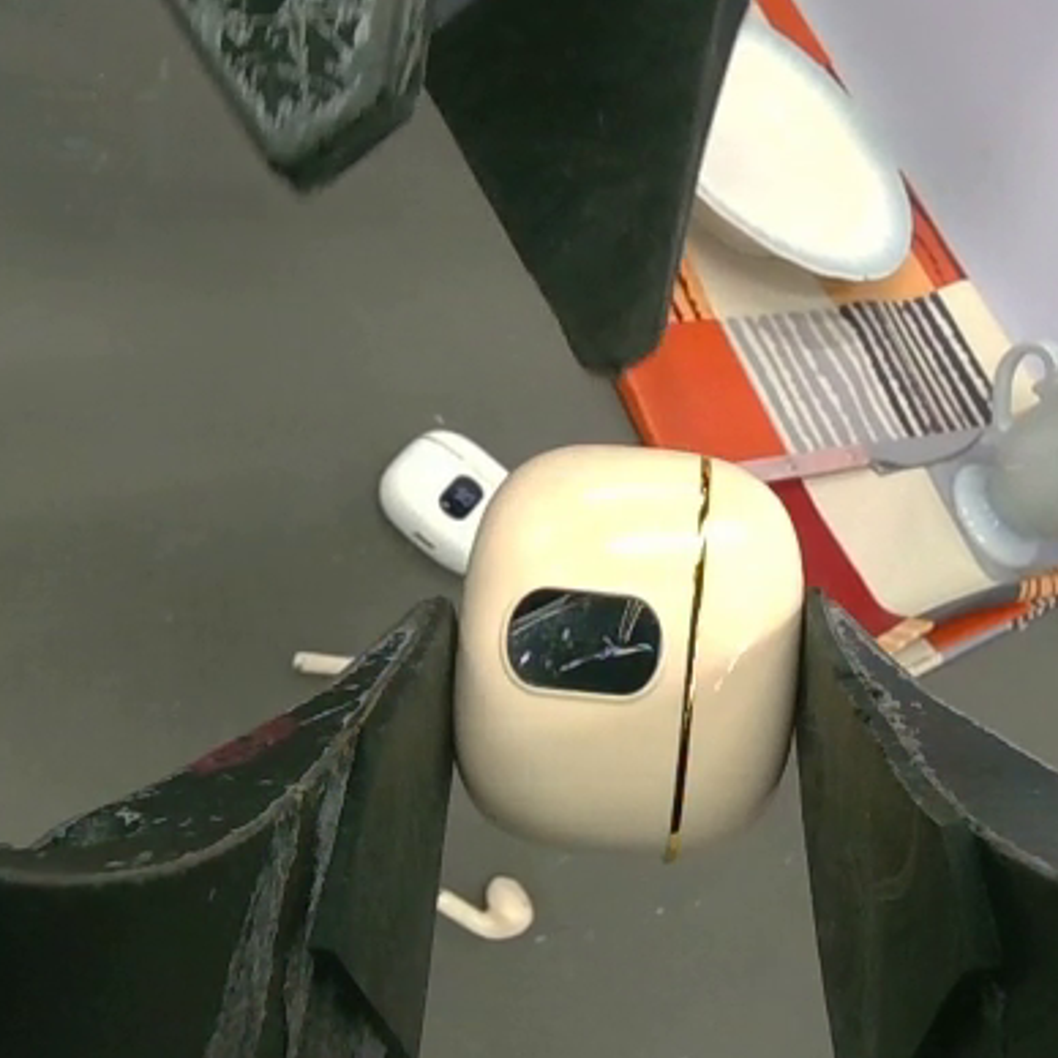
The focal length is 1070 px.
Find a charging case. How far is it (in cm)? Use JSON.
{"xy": [625, 666], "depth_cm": 13.0}
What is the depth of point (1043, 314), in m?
0.709
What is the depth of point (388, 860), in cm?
9.6
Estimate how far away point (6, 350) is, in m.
0.340
